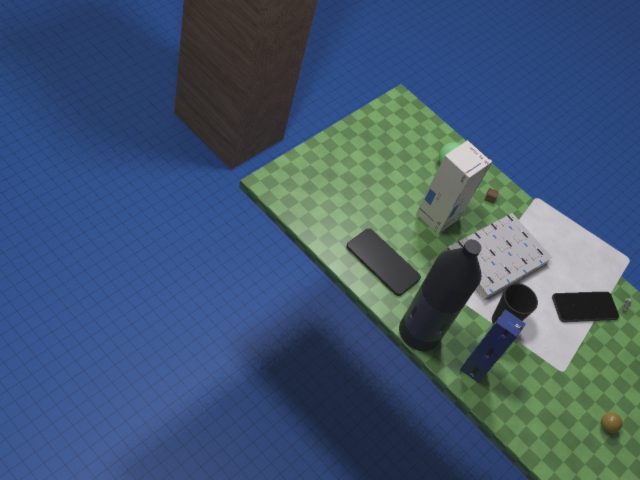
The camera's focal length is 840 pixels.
What's the distance between the box located at (492, 346) and the phone located at (383, 261)? Roughly is fine. Answer: about 0.3 m
which one is more distant the box located at (492, 346) or pixel (577, 299) Answer: pixel (577, 299)
Find out if pixel (517, 274) is farther than 0.7 m from the camera Answer: yep
how far between the cup located at (516, 300) and pixel (517, 274)
Roughly is fine. Answer: about 0.1 m
What's the z-distance of the cup located at (516, 300) from the camera? Roughly is fine. Answer: about 1.7 m
